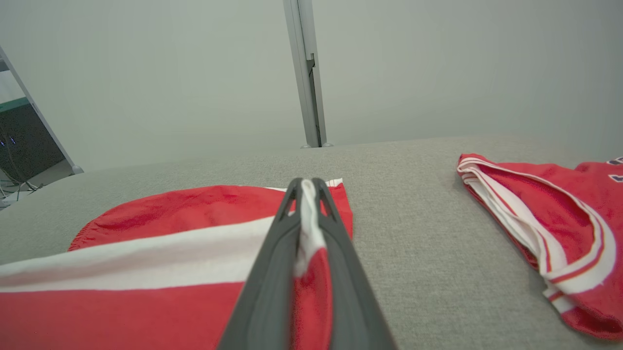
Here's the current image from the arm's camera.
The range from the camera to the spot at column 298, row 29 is 24.1 inches.
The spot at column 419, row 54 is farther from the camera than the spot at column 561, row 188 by 15.1 inches.
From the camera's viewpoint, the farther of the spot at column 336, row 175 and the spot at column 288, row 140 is the spot at column 288, row 140.
